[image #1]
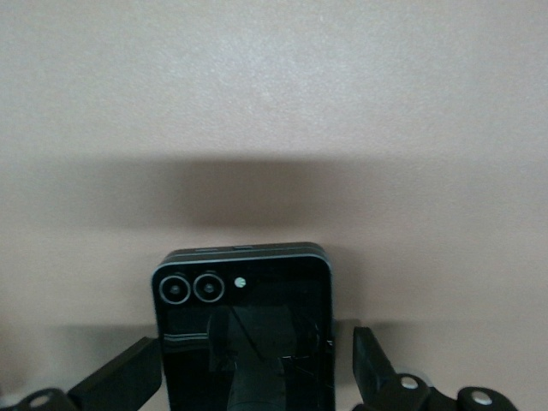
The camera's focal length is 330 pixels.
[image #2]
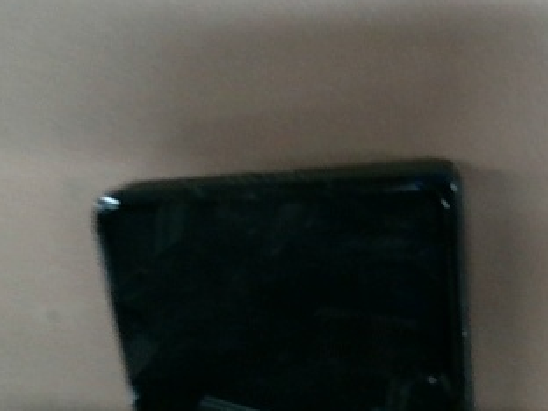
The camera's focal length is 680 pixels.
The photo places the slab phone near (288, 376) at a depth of 13.1 centimetres.
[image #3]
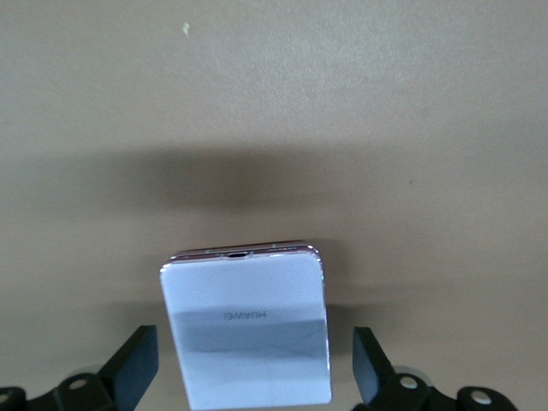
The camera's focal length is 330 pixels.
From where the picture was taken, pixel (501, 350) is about 17.7 centimetres away.
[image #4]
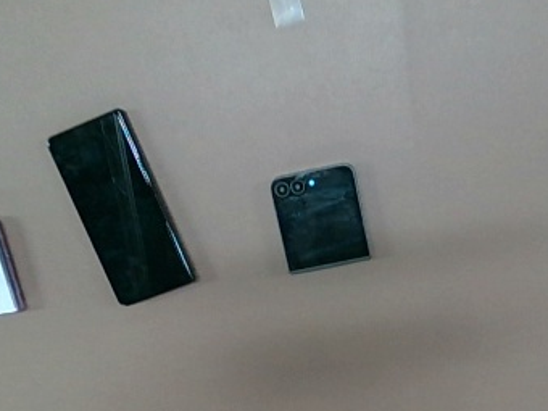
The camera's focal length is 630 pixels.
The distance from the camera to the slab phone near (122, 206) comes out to 55.2 centimetres.
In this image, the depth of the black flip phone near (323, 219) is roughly 53.4 centimetres.
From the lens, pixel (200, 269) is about 55.6 centimetres away.
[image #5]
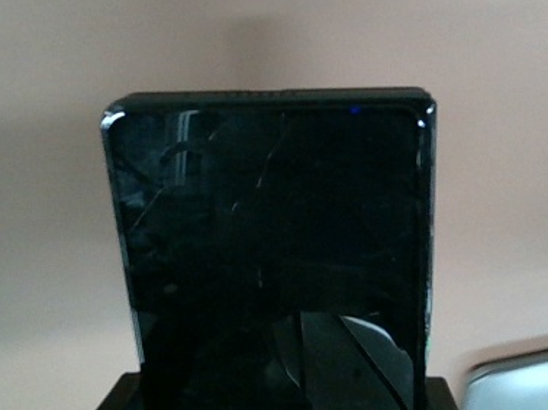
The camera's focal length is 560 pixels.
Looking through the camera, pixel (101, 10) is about 20.8 centimetres away.
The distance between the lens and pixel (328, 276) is 12.4 centimetres.
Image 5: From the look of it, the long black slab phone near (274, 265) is 12.5 centimetres from the camera.
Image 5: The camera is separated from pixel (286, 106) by 11.2 centimetres.
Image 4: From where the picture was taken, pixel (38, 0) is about 53.7 centimetres away.
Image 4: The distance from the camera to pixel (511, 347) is 53.2 centimetres.
